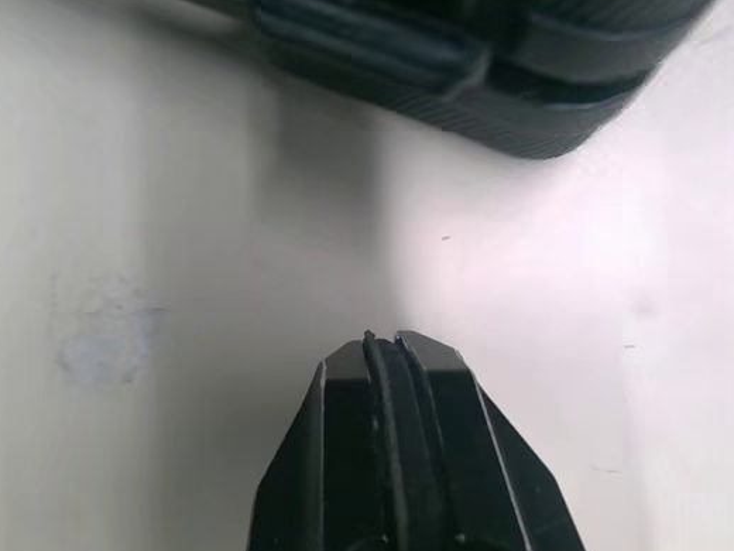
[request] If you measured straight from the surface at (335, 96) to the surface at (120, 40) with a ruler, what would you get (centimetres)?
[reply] 4
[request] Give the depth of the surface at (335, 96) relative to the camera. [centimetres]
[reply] 11
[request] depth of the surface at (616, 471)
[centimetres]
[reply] 10
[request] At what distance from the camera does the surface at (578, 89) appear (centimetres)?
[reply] 8
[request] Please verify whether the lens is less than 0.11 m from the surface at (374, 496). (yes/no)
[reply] yes
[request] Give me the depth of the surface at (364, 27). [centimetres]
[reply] 7
